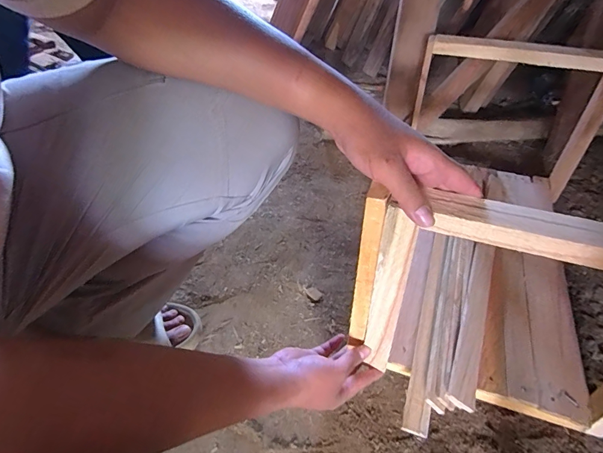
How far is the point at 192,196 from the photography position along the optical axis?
1.196ft

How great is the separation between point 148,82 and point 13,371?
26.1 cm

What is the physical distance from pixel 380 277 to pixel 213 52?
0.916ft

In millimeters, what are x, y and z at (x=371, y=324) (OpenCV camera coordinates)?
(89, 125, 481)

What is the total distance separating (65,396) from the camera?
260mm

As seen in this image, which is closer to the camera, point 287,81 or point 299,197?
point 287,81

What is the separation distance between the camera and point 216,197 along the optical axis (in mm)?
377

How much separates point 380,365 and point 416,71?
0.673 m

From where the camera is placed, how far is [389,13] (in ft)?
4.542

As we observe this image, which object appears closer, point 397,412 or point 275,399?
point 275,399

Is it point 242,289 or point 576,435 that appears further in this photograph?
point 242,289

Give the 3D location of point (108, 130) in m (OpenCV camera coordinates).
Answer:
(-0.180, -0.089, 0.350)

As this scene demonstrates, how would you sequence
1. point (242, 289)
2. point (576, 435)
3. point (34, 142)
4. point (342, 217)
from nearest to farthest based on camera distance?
1. point (34, 142)
2. point (576, 435)
3. point (242, 289)
4. point (342, 217)

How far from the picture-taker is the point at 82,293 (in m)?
0.480

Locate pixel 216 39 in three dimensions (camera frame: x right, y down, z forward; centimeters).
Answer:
(-7.3, -16.2, 32.6)

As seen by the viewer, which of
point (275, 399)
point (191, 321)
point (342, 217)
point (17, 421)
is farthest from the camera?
point (342, 217)

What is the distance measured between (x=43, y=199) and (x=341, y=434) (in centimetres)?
45.1

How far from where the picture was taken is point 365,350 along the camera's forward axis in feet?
1.670

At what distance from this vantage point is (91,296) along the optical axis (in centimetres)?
48.4

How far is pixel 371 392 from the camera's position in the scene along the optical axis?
1.788 feet

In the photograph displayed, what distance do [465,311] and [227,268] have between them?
0.435m

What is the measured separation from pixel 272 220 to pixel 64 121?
52.3 centimetres

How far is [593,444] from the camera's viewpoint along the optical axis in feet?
1.552
